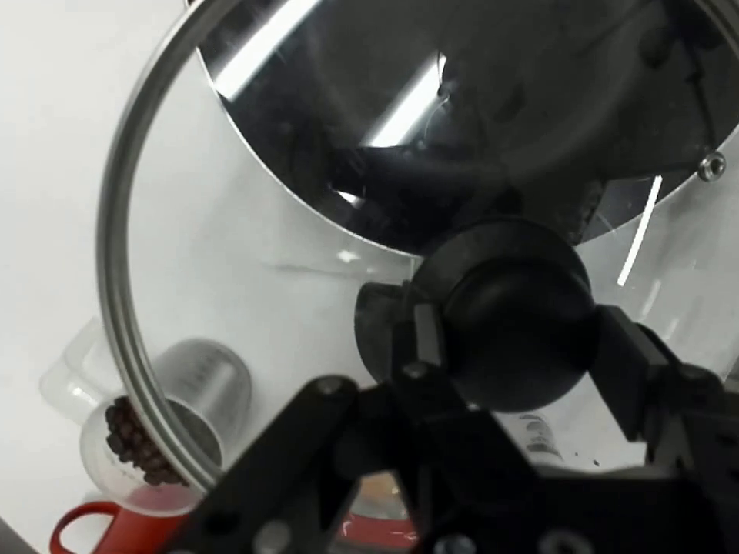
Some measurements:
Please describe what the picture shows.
A black gripper is at the black knob of a clear lid with a metal rim, with a shiny dark surface at the top, and cups, brown bean-like pieces and red items near the bottom on a white surface.
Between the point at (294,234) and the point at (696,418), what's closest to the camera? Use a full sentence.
Of the point at (696,418) and the point at (294,234), the one nearer the lens is the point at (696,418).
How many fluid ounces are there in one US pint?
There are 16 US fluid ounces in one US pint.
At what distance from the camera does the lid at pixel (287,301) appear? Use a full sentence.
From where the picture was taken, the lid at pixel (287,301) is about 38.2 cm away.
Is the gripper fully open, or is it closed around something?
Closed around a black knob
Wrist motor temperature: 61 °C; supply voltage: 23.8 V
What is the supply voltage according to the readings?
The supply voltage is 23.8 V.
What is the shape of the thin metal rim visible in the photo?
Round
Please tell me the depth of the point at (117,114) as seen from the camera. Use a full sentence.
From where the picture was taken, the point at (117,114) is about 35.4 cm away.
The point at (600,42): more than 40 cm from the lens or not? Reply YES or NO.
NO
